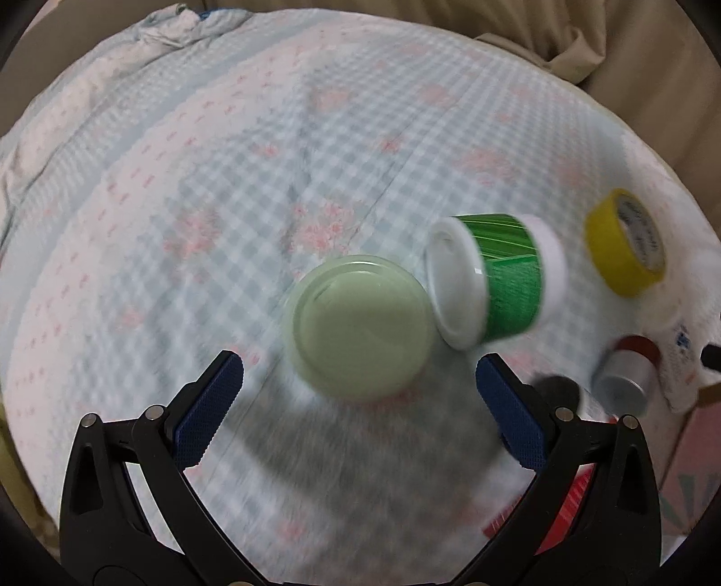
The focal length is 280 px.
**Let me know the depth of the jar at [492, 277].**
99 mm

